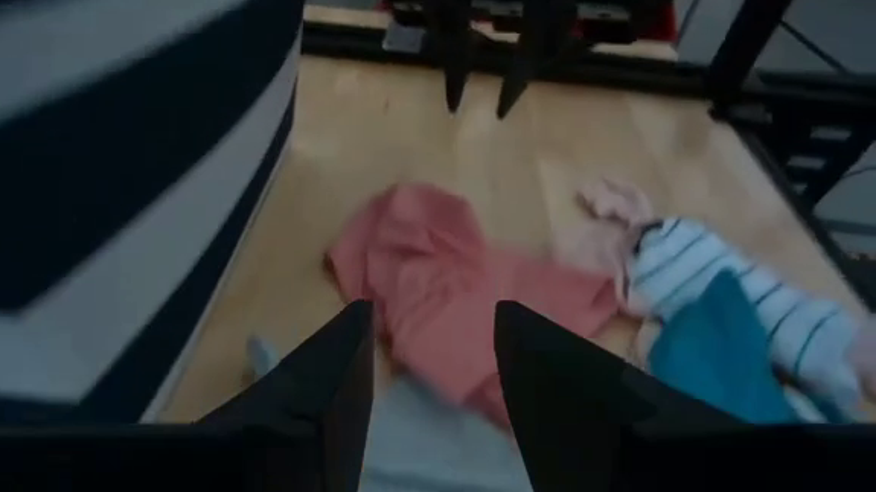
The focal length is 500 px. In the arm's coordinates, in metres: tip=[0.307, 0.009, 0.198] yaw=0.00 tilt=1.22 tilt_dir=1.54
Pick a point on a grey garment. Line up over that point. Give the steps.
Grey garment: at (444, 462)
Where the gripper would land: below the picture
Offset right in the picture ≈ 0.035 m
Offset up in the picture ≈ 0.062 m
Picture right, in the arm's axes = (cos(yaw), sin(yaw)) = (cos(0.00), sin(0.00)) = (1.000, 0.000)
Picture up, in the arm's axes = (-sin(yaw), cos(yaw)) = (0.000, 1.000)
Move = offset right × picture right + offset up × picture up = 0.035 × (1.000, 0.000) + 0.062 × (0.000, 1.000) = (0.035, 0.062) m
Target = tip + move = (0.307, 0.009) + (0.035, 0.062) = (0.342, 0.071) m
Length of the move = √(0.035² + 0.062²) = 0.071 m
Already lined up (within 0.02 m)? 0.071 ≥ 0.02, so no
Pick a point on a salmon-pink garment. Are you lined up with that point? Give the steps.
Salmon-pink garment: at (413, 259)
Where the gripper would land: below the picture
Offset right in the picture ≈ 0.018 m
Offset up in the picture ≈ 0.199 m
Picture right, in the arm's axes = (cos(yaw), sin(yaw)) = (cos(0.00), sin(0.00)) = (1.000, 0.000)
Picture up, in the arm's axes = (-sin(yaw), cos(yaw)) = (0.000, 1.000)
Move = offset right × picture right + offset up × picture up = 0.018 × (1.000, 0.000) + 0.199 × (0.000, 1.000) = (0.018, 0.199) m
Target = tip + move = (0.307, 0.009) + (0.018, 0.199) = (0.325, 0.208) m
Length of the move = √(0.018² + 0.199²) = 0.200 m
Lined up (within 0.02 m)? 0.200 ≥ 0.02, so no
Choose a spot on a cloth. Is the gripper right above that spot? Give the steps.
Cloth: at (709, 355)
Where the gripper would land: below the picture
Offset right in the picture ≈ 0.201 m
Offset up in the picture ≈ 0.116 m
Picture right, in the arm's axes = (cos(yaw), sin(yaw)) = (cos(0.00), sin(0.00)) = (1.000, 0.000)
Picture up, in the arm's axes = (-sin(yaw), cos(yaw)) = (0.000, 1.000)
Move = offset right × picture right + offset up × picture up = 0.201 × (1.000, 0.000) + 0.116 × (0.000, 1.000) = (0.201, 0.116) m
Target = tip + move = (0.307, 0.009) + (0.201, 0.116) = (0.508, 0.125) m
Length of the move = √(0.201² + 0.116²) = 0.232 m
Lined up (within 0.02 m)? 0.232 ≥ 0.02, so no
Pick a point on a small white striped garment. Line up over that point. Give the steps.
Small white striped garment: at (684, 255)
Where the gripper would land: below the picture
Offset right in the picture ≈ 0.231 m
Offset up in the picture ≈ 0.215 m
Picture right, in the arm's axes = (cos(yaw), sin(yaw)) = (cos(0.00), sin(0.00)) = (1.000, 0.000)
Picture up, in the arm's axes = (-sin(yaw), cos(yaw)) = (0.000, 1.000)
Move = offset right × picture right + offset up × picture up = 0.231 × (1.000, 0.000) + 0.215 × (0.000, 1.000) = (0.231, 0.215) m
Target = tip + move = (0.307, 0.009) + (0.231, 0.215) = (0.538, 0.224) m
Length of the move = √(0.231² + 0.215²) = 0.316 m
Already lined up (within 0.02 m)? 0.316 ≥ 0.02, so no
